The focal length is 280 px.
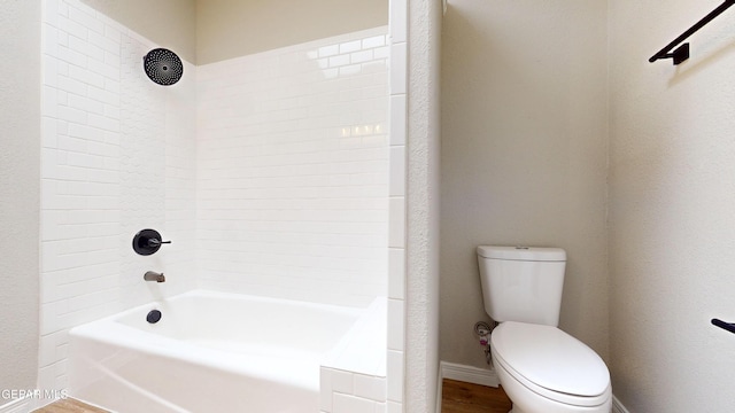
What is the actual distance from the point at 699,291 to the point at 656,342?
32 centimetres

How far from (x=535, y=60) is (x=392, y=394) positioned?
69.9 inches

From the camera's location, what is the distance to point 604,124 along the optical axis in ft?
4.84

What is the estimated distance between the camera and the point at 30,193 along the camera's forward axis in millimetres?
1373

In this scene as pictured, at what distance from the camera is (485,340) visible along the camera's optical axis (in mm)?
1541

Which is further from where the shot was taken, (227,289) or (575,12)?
(227,289)

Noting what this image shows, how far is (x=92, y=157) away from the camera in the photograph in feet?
5.22

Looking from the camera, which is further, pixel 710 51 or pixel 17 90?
pixel 17 90

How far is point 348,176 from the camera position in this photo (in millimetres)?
1794

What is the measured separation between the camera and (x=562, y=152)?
5.00 feet

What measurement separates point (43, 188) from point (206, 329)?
4.06 feet

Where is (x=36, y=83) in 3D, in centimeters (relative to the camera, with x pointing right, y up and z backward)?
(-165, 62, -140)

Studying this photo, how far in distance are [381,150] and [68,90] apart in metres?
1.72

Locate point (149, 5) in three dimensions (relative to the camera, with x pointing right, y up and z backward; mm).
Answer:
(-1455, 1348, -1871)

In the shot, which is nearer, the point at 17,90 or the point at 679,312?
the point at 679,312

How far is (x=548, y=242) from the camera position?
60.6 inches

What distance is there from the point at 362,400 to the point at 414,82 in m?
1.00

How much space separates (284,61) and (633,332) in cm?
247

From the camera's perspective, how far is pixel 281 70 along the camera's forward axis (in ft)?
6.35

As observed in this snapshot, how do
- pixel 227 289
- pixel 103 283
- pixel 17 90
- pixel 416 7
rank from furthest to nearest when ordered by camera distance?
pixel 227 289
pixel 103 283
pixel 17 90
pixel 416 7

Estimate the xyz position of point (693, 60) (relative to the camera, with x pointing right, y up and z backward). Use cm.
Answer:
(114, 51, -98)

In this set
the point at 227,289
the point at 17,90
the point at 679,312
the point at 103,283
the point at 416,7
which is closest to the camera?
the point at 416,7

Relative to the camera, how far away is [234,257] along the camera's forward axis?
208 cm
